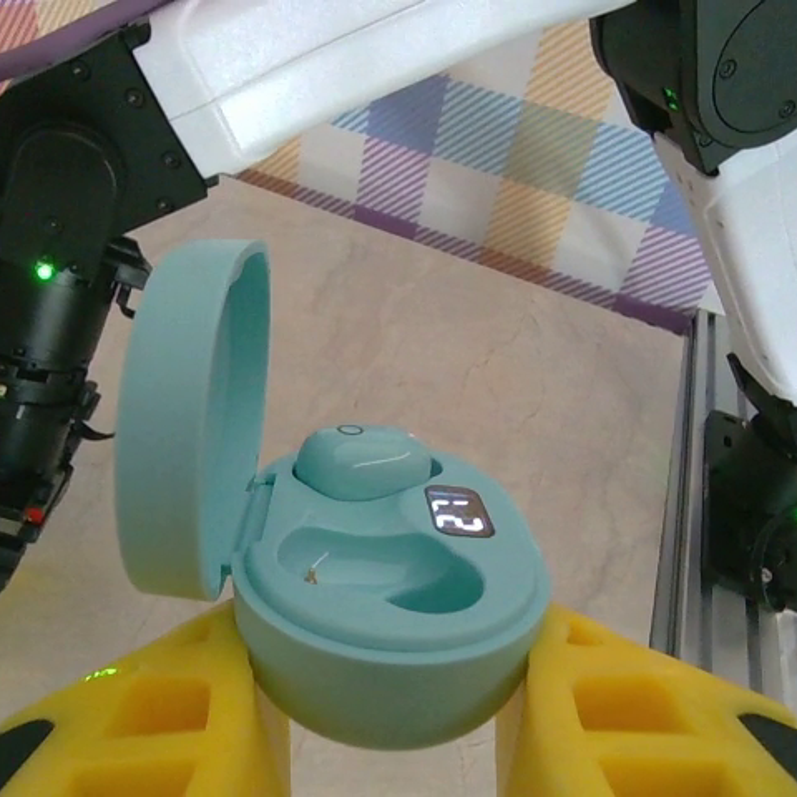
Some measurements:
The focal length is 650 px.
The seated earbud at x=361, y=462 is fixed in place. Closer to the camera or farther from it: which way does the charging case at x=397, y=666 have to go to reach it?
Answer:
Farther.
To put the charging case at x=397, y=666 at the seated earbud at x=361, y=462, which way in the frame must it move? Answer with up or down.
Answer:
Up.
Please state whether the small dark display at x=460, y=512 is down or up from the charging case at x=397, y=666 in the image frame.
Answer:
Up.
